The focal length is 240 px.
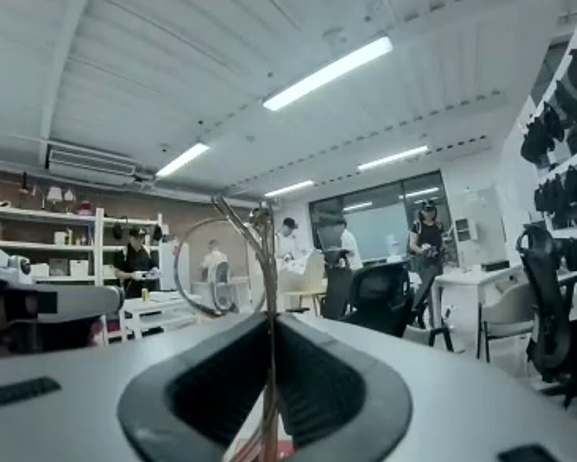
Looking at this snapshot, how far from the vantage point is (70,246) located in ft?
8.288

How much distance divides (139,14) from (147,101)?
111.3cm

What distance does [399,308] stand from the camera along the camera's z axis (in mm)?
868

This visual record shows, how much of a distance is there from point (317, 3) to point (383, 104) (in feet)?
5.797

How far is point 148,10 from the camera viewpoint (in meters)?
1.082

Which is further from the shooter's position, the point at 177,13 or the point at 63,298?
the point at 177,13

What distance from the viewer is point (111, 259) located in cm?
311.6

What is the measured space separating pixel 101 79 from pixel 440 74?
142.76 inches

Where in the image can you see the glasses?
(270, 276)

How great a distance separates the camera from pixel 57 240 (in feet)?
8.087

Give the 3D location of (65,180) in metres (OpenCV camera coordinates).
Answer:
(-3.656, -0.712, 2.913)

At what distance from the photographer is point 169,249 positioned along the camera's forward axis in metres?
3.818

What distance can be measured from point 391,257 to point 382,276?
14.335 feet

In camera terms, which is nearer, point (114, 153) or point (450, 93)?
point (450, 93)

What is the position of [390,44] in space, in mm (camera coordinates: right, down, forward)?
(755, -1302, 1320)

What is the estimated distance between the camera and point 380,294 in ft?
2.760

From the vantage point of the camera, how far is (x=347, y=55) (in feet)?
4.672

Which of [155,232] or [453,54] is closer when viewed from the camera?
[453,54]
